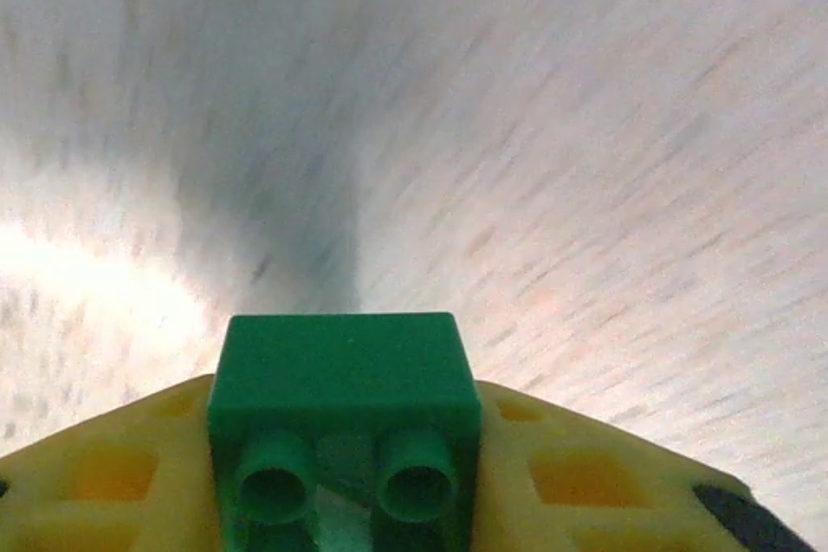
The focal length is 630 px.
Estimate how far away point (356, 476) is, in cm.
7.6
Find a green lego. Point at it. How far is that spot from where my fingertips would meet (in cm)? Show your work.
Where the fingertips would meet: pixel (344, 416), depth ≈ 9.3 cm
Green lego: pixel (345, 416), depth ≈ 7.4 cm
Forward = object depth - fingertip depth = 7.4 - 9.3 = -1.9 cm
Right of the fingertips ≈ 0.0 cm
Down from the fingertips ≈ -0.7 cm
Total distance = √(forward² + right² + down²) = √((-1.9)² + 0.0² + (-0.7)²) = 2.0 cm
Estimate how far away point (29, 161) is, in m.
0.117
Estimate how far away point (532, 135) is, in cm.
13.1
